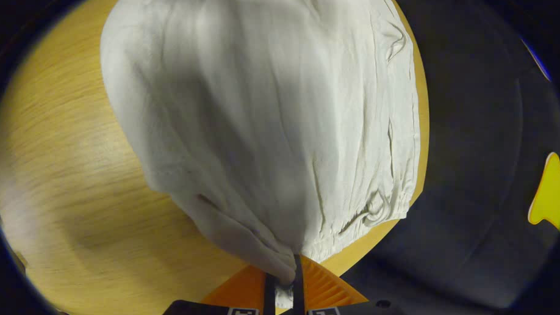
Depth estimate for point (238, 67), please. about 88 millimetres
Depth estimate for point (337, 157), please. about 135 millimetres
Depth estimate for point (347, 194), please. about 151 millimetres
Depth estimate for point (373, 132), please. about 159 millimetres
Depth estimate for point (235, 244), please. about 97 millimetres
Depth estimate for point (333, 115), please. about 128 millimetres
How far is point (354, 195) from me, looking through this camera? about 159 millimetres
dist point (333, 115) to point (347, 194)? about 73 millimetres
